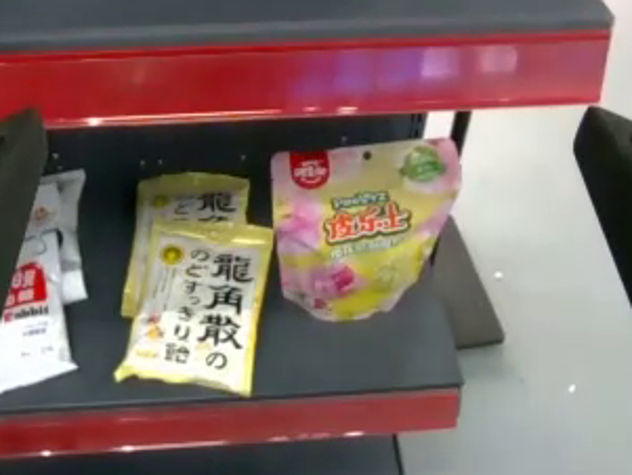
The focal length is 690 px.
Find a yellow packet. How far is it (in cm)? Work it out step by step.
Position in the image: (194, 331)
Opposite edges: (146, 298), (258, 314)
Span in the image = sqrt((258 - 146)^2 + (314 - 298)^2) = 113 px
True span ≈ 12.0 cm
Depth = focal length * true span / span in the image = 690 * 12.0 / 113 = 73.3 cm
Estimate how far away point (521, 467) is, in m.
1.175
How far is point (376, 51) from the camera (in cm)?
35.8
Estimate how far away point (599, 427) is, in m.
1.222
